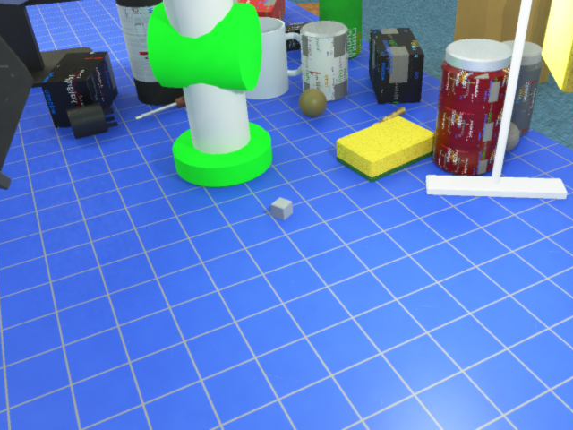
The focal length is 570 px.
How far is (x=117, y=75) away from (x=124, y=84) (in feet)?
0.16

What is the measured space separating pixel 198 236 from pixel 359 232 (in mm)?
179

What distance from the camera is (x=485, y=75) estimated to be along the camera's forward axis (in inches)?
24.42

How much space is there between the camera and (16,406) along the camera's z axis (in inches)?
18.32

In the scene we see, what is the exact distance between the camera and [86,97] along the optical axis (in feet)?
2.80

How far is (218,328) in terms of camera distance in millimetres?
519

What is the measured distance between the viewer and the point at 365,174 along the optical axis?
70.5 cm

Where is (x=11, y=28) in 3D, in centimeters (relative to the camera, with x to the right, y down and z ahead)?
(-47.8, -32.5, 101.3)

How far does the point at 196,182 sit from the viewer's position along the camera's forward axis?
0.71m

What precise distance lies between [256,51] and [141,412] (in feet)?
1.41

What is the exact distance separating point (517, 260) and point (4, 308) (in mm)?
508

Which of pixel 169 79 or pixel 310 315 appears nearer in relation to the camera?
pixel 310 315

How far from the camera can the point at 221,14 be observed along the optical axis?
2.029 feet

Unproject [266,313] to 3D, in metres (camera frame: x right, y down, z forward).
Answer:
(-0.019, 0.092, 0.529)

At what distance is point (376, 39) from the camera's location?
90.1 centimetres
